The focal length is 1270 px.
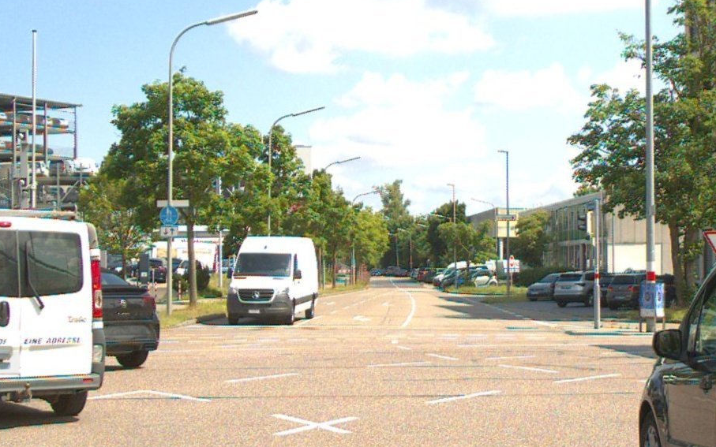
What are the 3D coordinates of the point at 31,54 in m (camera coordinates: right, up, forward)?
(-10.26, 5.07, 41.11)

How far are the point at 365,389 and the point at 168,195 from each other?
3087 centimetres

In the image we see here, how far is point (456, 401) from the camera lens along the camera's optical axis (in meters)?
14.3

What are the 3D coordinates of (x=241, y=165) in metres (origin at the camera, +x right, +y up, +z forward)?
(-3.90, 1.83, 43.04)

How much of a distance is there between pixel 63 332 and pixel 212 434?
1782 mm

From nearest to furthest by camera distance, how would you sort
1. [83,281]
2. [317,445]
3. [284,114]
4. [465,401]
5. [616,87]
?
[317,445] < [83,281] < [465,401] < [616,87] < [284,114]

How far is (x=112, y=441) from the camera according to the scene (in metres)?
11.2

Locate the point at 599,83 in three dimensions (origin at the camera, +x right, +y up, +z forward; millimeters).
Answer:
(8906, 4932, 46846)

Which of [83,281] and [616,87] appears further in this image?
[616,87]

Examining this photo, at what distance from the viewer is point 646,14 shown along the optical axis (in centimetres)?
3383

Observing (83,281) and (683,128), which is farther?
(683,128)

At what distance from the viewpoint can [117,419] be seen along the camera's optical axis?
12869 millimetres

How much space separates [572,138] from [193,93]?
1346cm

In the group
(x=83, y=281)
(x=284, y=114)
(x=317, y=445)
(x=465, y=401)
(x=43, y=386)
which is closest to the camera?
(x=317, y=445)

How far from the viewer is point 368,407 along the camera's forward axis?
542 inches

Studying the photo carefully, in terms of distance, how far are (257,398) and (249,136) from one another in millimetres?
30950

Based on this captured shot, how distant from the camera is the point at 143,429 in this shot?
1213 cm

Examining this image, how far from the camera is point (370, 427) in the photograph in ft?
39.8

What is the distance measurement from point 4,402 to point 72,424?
0.68 meters

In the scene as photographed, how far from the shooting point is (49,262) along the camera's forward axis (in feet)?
46.5

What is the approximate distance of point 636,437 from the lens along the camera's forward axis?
11239 mm

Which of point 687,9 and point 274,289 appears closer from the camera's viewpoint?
point 274,289

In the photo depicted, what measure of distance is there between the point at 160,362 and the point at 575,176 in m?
30.7
